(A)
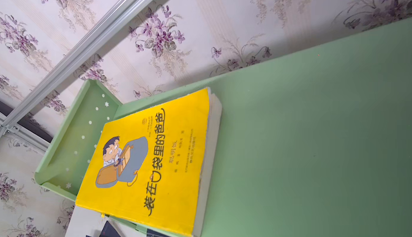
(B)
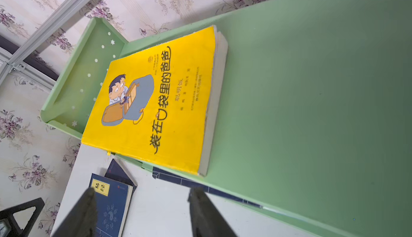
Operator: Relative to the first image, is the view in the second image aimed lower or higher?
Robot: lower
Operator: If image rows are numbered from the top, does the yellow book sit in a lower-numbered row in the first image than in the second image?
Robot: no
